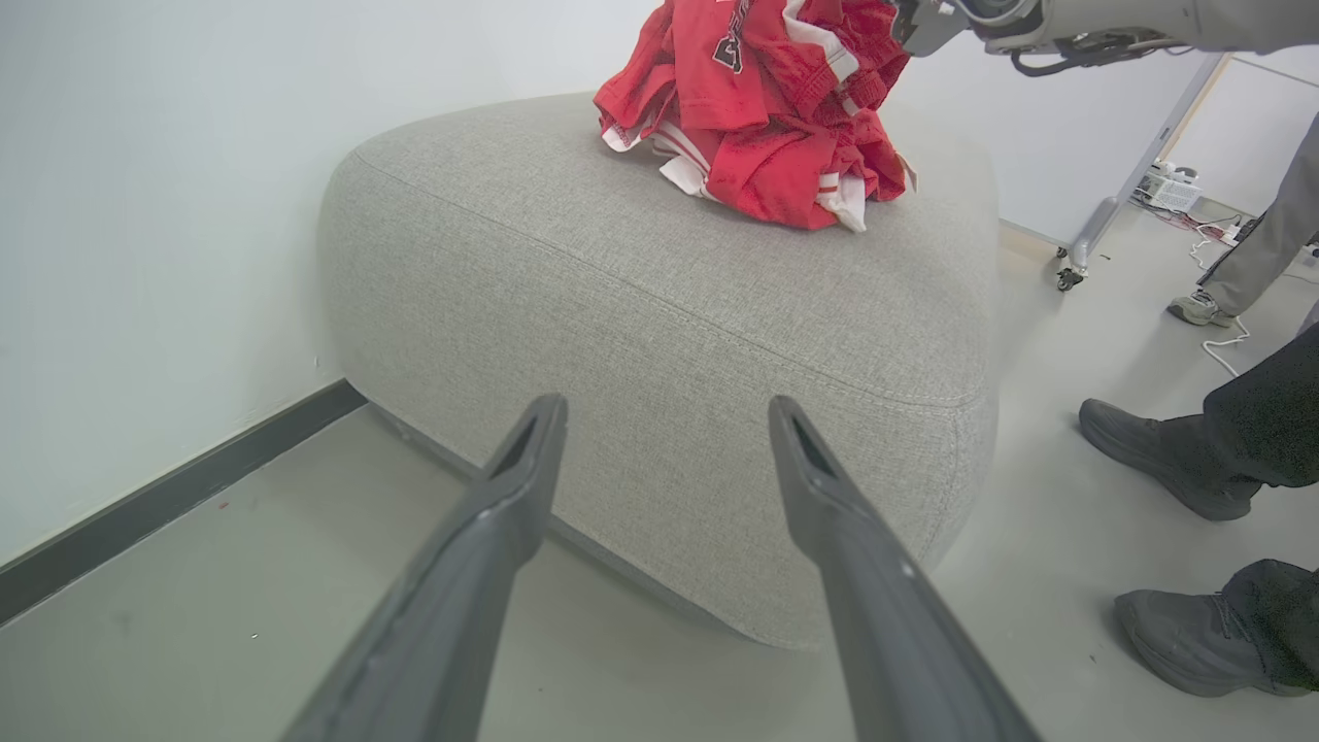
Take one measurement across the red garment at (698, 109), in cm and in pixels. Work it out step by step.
Real size ≈ 20.7 cm
Endpoints: (597, 106), (876, 115)
Size in pixels = √((876 − 597)² + (115 − 106)²) = 279 px
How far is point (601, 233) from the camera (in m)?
0.34
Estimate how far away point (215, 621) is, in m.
0.41
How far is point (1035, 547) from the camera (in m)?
0.65
